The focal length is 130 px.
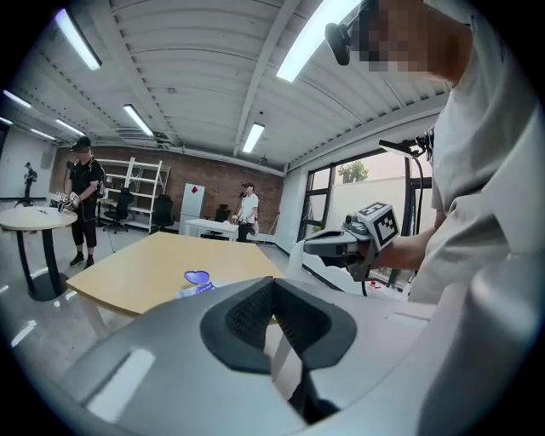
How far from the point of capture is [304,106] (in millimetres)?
1824

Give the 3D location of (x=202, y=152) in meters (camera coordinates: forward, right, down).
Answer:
(3.733, -2.389, -2.161)

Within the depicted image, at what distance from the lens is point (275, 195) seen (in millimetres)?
5221

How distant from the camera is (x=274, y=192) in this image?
17.027 feet

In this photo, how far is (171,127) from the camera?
2.661m

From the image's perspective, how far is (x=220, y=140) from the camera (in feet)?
11.446

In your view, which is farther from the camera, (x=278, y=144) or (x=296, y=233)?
(x=296, y=233)

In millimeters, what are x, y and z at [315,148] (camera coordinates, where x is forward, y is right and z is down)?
(3252, 1190, -1921)

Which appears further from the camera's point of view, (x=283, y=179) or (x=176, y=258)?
(x=283, y=179)

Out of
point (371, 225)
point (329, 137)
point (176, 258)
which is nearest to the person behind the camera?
point (371, 225)

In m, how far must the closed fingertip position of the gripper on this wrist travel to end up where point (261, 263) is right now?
0.916

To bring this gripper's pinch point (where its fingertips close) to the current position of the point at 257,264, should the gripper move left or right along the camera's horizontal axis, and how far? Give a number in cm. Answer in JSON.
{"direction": "left", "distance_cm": 12.6}

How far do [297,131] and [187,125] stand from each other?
9.664ft

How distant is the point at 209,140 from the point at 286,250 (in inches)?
175.31

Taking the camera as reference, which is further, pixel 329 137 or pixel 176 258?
pixel 329 137

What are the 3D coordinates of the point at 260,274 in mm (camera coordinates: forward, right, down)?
(784, -84, 376)

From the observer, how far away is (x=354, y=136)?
2.055 metres

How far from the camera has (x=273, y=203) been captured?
5227mm

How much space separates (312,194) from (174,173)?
480.5 centimetres

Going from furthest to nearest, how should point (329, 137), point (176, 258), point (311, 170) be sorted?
point (311, 170) > point (329, 137) > point (176, 258)

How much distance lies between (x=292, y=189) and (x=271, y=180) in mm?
1088

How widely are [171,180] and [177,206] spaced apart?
36.91 inches

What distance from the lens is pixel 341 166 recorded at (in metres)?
3.059

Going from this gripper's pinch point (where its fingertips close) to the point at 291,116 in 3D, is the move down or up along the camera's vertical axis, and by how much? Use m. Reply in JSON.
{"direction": "up", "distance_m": 2.066}

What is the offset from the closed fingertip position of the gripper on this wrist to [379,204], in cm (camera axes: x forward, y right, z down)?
(11.0, 21.2, -7.8)

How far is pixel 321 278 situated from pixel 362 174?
2.488 metres

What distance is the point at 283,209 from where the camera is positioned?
496.8cm
